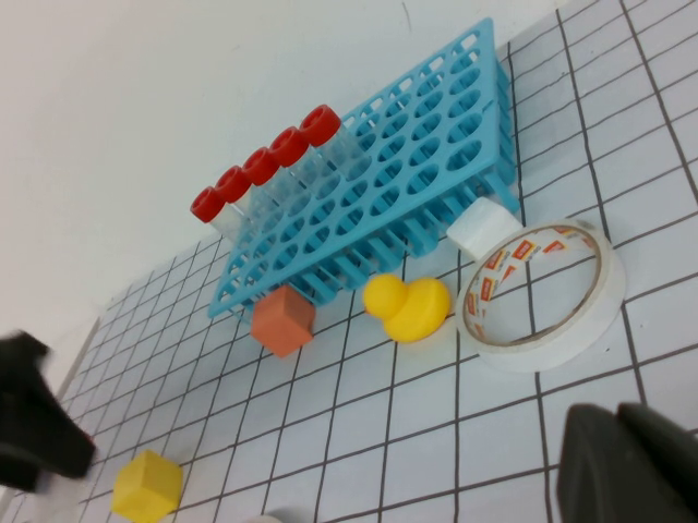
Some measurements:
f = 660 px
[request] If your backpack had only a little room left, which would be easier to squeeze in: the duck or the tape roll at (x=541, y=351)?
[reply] the duck
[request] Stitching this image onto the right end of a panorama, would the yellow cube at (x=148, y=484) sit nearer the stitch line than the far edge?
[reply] yes
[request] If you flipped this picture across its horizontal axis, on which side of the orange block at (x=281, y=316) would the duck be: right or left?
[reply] right
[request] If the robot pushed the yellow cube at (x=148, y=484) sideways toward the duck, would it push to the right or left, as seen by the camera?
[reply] right
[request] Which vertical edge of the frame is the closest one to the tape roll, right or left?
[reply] right
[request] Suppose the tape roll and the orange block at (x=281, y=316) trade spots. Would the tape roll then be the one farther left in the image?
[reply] yes
